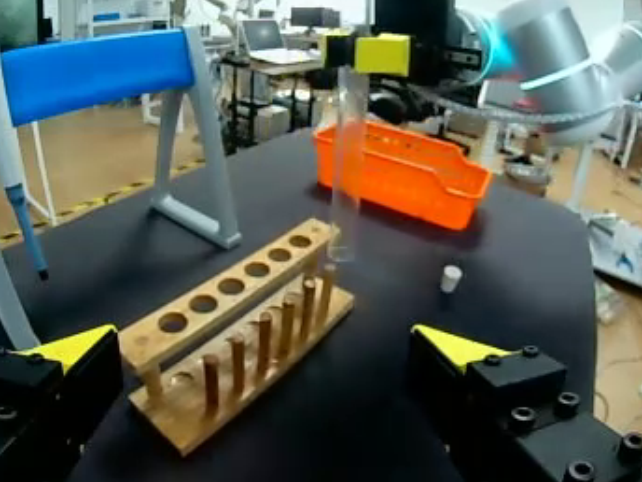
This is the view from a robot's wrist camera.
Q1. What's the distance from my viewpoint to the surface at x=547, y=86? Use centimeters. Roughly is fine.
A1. I'd say 39cm.

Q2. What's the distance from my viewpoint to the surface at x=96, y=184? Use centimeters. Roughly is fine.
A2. I'd say 223cm.

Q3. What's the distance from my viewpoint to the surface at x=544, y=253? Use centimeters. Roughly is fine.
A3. I'd say 56cm.

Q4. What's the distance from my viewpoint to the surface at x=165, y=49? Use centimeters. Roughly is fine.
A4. I'd say 37cm.

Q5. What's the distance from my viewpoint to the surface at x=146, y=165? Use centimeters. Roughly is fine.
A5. I'd say 252cm.

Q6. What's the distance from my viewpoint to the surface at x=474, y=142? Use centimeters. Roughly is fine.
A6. I'd say 354cm.

